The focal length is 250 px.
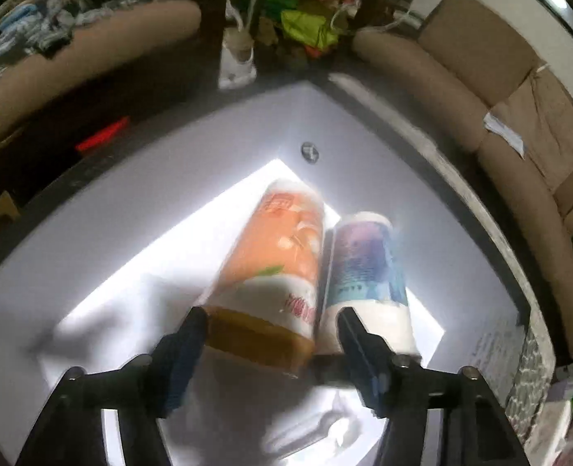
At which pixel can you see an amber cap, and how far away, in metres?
[259, 339], 0.110 metres

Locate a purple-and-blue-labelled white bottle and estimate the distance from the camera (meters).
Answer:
(364, 267), 0.156 meters

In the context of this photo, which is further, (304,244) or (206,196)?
(206,196)

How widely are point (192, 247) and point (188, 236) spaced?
0.011 meters

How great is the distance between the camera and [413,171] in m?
0.165

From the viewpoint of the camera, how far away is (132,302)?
0.544ft

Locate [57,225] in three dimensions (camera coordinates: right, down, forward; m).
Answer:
(-0.115, -0.006, 0.088)

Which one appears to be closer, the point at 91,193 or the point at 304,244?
the point at 91,193

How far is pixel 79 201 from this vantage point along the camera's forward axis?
0.094m

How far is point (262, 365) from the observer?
4.31 inches

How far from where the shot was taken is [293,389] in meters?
0.170

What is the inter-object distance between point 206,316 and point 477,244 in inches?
7.52

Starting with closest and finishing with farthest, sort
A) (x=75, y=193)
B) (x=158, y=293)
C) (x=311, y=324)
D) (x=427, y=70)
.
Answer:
(x=75, y=193), (x=311, y=324), (x=158, y=293), (x=427, y=70)

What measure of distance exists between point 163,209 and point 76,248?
70mm

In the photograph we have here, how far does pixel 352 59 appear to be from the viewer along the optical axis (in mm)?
799

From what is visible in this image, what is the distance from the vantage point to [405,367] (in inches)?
2.75

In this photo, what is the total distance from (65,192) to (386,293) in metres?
0.184

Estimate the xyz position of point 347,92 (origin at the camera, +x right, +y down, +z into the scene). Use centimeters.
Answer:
(4.9, -10.9, 17.1)

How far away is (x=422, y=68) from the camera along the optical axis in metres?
0.700
